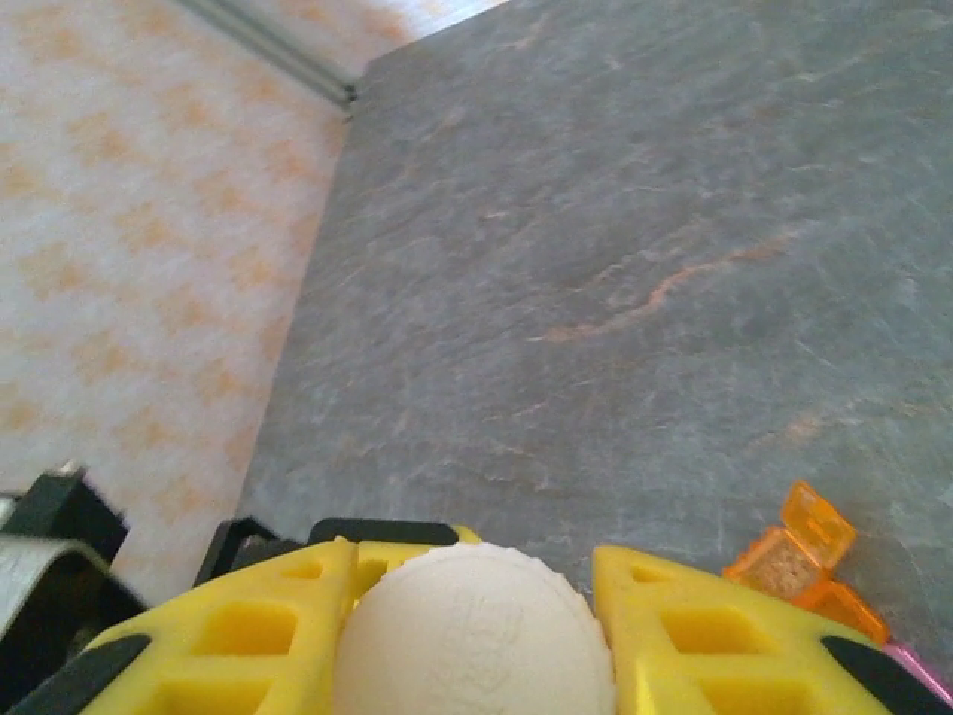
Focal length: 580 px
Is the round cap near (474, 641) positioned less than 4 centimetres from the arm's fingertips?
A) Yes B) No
A) Yes
